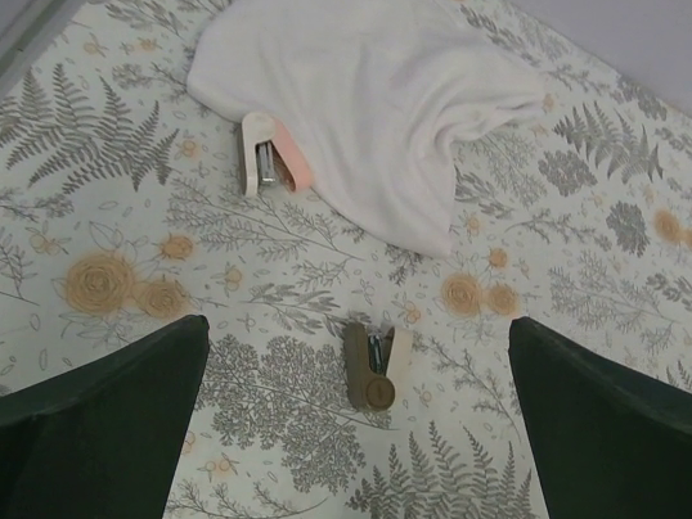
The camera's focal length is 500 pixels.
hmm, the stapler seen at (272, 158)... left of my hand or right? Reply in plain English.
In the photo, the stapler seen at (272, 158) is found to the left of the gripper.
Could you estimate how far the stapler seen at (272, 158) is from the camera, in cm? Reply in plain English.
Relative to the camera, the stapler seen at (272, 158) sits at a depth of 38.8 cm.
